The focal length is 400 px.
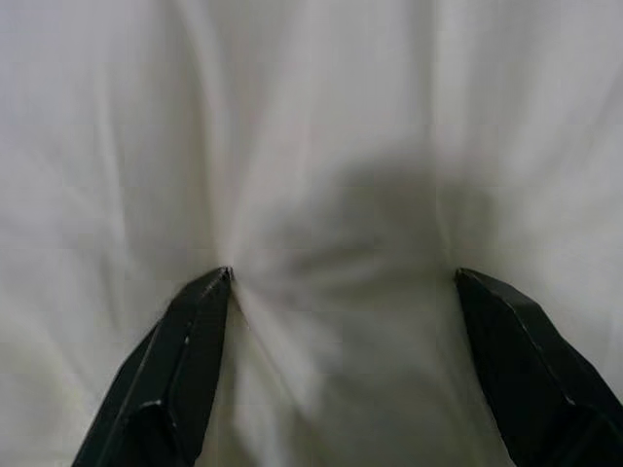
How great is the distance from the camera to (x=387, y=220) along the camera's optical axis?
100 millimetres

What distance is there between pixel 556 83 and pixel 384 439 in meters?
0.097

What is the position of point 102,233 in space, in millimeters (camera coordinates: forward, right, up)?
(91, -48, -1)

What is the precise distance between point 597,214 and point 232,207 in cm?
9.4

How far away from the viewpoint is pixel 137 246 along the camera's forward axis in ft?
0.305

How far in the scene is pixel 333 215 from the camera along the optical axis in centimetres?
9.8

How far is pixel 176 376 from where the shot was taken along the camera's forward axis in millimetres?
69

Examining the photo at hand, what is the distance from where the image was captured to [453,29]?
0.299 ft

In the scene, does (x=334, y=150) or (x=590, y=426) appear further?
(x=334, y=150)

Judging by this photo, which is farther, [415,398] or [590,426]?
[415,398]

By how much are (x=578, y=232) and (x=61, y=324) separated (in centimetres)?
13.1

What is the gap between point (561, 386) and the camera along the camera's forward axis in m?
0.066

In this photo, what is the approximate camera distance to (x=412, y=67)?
0.297 ft

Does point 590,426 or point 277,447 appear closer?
point 590,426

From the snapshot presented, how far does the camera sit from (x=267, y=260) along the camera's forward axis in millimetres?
102

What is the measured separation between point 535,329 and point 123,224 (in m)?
0.090

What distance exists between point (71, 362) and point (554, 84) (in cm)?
13.4

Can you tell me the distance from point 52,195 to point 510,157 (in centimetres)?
11.0

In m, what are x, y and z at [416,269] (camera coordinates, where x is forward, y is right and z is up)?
(0.103, 0.027, -0.010)

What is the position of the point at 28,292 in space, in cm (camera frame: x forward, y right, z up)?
(9.0, -6.5, -1.4)

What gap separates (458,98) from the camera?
0.095 meters
